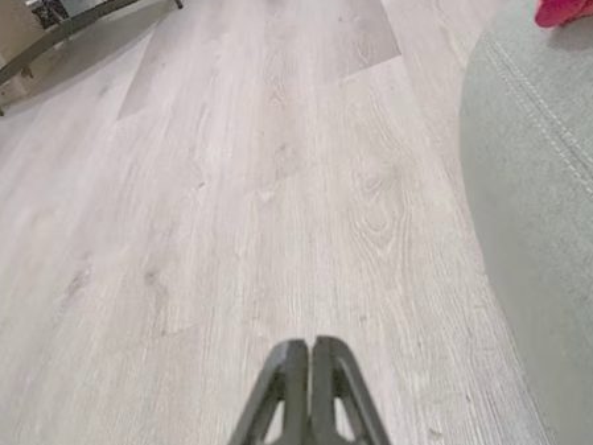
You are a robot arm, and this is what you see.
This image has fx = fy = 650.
point [205, 7] z distance from camera = 2.3 metres
point [82, 310] depth estimate = 1.1 metres
range point [144, 412] to point [205, 7] = 1.7 metres
camera proximity point [101, 200] vs point [493, 373] = Point [493, 373]
farther object (point [60, 20] | point [307, 58]) = Point [60, 20]
spatial distance point [60, 20] to point [82, 310] = 2.0 metres
camera range to point [144, 412] = 0.8 metres
point [493, 373]–point [307, 58] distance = 1.0 metres
